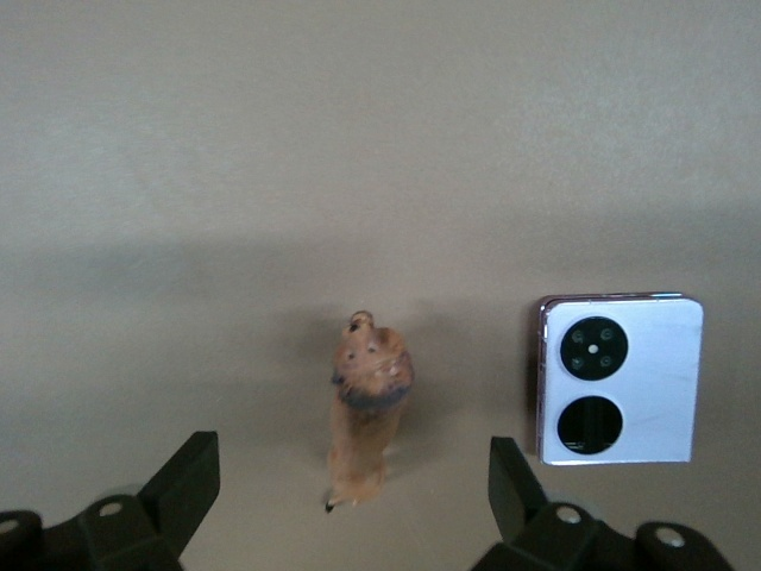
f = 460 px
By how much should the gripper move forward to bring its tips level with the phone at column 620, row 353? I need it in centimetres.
5.1 cm.

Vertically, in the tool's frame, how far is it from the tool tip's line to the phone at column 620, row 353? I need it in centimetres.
I'd say 2.9 cm up.

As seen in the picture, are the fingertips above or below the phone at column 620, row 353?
In the picture, the fingertips are below the phone at column 620, row 353.

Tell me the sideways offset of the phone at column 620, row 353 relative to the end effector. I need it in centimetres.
Roughly 12.0 cm to the right.

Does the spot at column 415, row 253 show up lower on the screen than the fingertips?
No.

